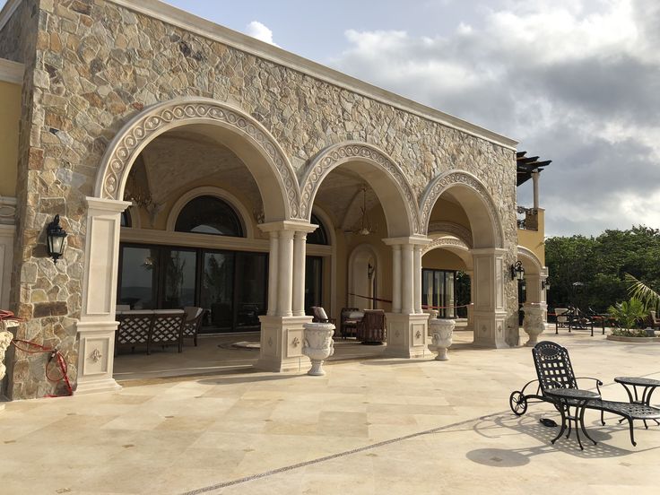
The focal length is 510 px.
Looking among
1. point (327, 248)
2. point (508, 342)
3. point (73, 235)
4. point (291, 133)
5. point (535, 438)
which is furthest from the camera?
point (327, 248)

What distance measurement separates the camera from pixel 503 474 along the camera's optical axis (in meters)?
3.89

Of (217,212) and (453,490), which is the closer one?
(453,490)

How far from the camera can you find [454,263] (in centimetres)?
2472

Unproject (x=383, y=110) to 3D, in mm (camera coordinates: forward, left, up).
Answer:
(10578, -1115, 2858)

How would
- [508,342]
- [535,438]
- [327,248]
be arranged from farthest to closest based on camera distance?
[327,248] > [508,342] > [535,438]

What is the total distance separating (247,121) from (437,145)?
16.8ft

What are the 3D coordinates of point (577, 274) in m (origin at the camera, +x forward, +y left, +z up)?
(29.38, -14.34, -1.59)

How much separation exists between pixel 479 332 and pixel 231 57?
29.5 ft

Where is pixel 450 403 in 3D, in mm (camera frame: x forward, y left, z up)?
(6367, -1517, -1957)

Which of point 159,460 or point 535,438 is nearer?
point 159,460

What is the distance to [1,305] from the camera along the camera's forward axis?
20.7 feet

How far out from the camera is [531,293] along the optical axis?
19891 millimetres

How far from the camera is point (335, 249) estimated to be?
52.5 feet

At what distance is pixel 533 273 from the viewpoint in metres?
19.3

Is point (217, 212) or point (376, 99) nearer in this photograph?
point (376, 99)

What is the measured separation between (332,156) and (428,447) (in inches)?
239

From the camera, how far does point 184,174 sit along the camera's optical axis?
12.4 m

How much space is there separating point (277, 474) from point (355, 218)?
41.2 feet

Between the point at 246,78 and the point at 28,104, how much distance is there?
3286 millimetres

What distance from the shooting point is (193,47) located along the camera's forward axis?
7785 mm

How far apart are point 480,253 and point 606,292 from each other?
60.3ft

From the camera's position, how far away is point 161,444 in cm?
454
